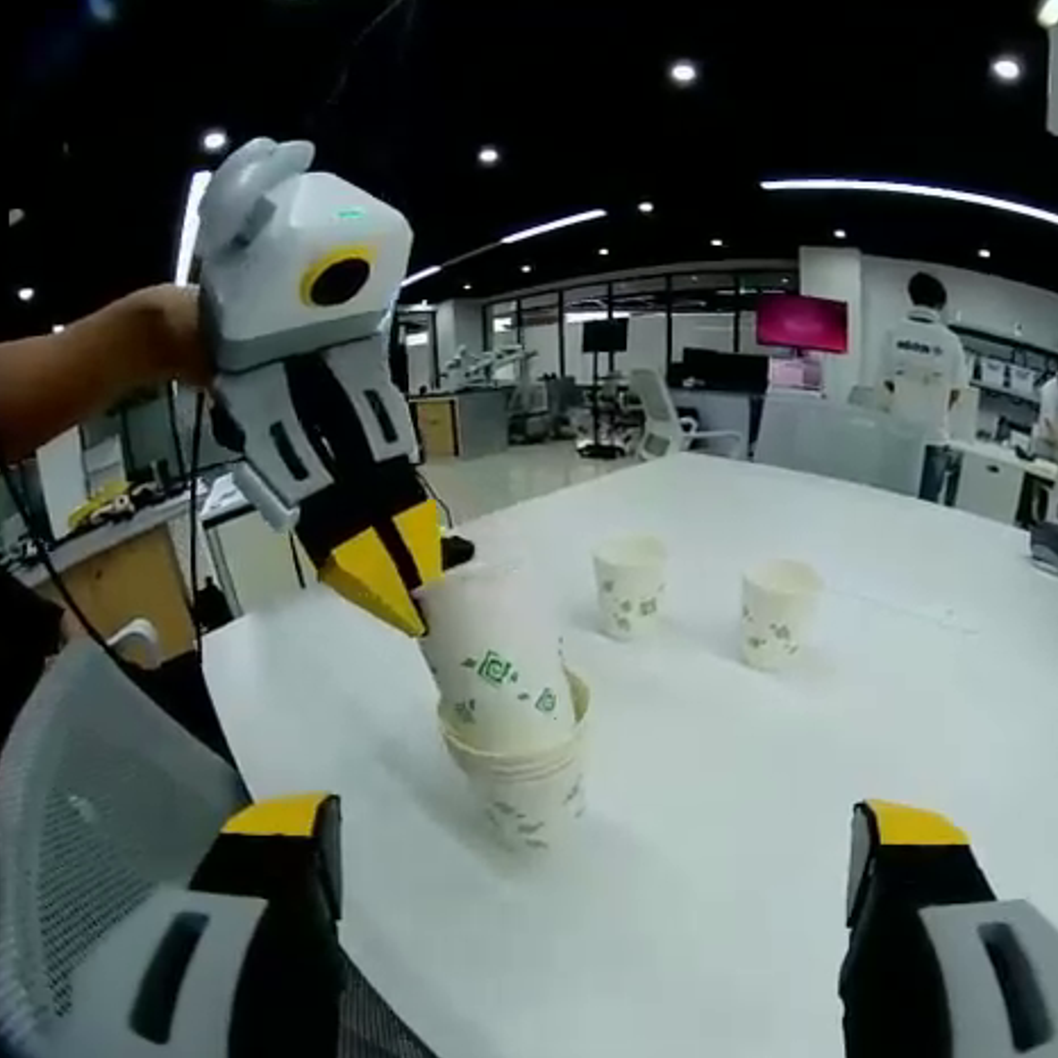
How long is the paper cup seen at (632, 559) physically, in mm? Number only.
97

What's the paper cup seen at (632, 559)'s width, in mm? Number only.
59

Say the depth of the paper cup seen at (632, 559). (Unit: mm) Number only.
440

